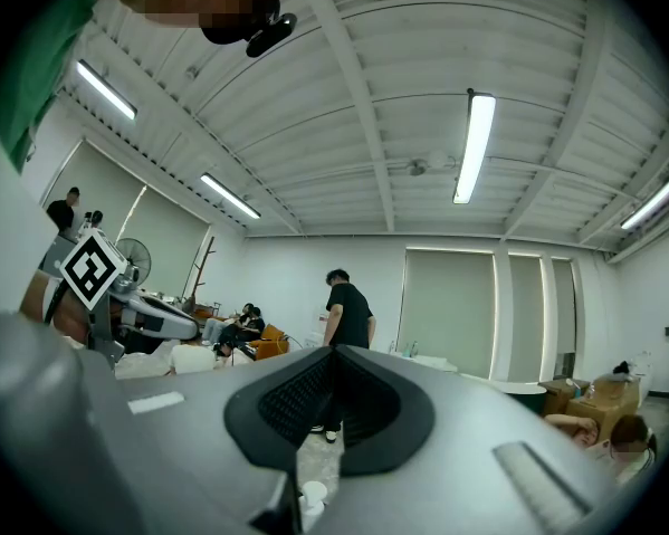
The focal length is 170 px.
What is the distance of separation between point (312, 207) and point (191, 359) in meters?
2.558

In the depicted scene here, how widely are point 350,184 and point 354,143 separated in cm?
63.0

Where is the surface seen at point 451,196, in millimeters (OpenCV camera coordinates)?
(1505, -909, 1823)

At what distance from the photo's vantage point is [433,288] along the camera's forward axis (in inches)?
94.35

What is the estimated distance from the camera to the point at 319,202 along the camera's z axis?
8.507ft

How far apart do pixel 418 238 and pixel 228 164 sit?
10.285 ft

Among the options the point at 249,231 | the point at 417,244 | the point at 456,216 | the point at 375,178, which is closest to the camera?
the point at 375,178

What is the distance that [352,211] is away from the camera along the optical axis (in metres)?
2.655

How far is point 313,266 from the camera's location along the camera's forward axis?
3.214m

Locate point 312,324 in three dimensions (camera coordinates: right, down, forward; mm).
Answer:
(-354, 904, 2607)

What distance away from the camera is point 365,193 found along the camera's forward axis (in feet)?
7.204

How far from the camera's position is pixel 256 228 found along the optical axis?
408.2cm

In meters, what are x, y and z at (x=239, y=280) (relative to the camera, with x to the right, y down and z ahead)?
(-2.314, 0.336, 3.827)

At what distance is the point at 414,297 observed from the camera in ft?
8.062

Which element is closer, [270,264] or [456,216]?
[456,216]

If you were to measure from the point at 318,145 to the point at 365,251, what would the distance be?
1858mm

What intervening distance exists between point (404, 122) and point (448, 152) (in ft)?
1.811

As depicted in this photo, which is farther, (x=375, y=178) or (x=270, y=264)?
(x=270, y=264)

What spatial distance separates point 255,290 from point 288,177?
8.279 ft

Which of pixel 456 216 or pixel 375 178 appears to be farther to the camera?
pixel 456 216

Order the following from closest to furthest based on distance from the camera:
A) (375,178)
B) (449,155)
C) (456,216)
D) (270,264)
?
(449,155)
(375,178)
(456,216)
(270,264)

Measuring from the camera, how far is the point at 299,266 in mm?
3322

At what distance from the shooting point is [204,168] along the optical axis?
2074mm
